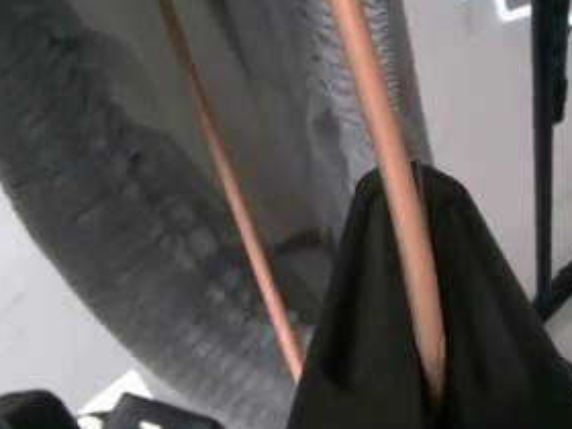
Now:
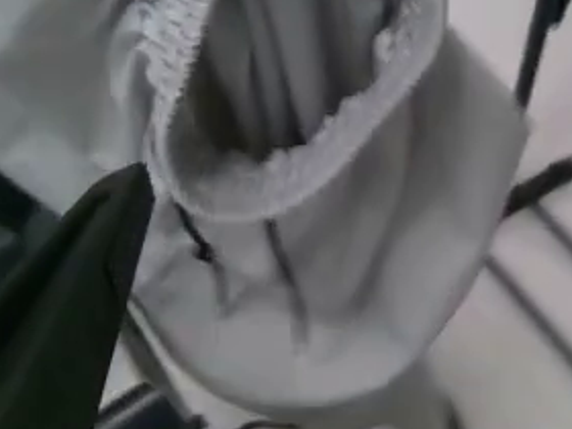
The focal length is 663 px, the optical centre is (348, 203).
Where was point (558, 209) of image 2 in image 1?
out of view
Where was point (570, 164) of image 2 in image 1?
out of view
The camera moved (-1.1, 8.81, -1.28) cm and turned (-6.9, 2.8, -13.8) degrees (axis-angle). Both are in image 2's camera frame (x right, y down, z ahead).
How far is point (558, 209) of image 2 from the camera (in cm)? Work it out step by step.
Match in image 1: out of view, so can't triangulate
Depth by eye ≈ 123.2 cm
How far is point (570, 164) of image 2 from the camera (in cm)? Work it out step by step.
Match in image 1: out of view, so can't triangulate
Depth by eye ≈ 125.0 cm
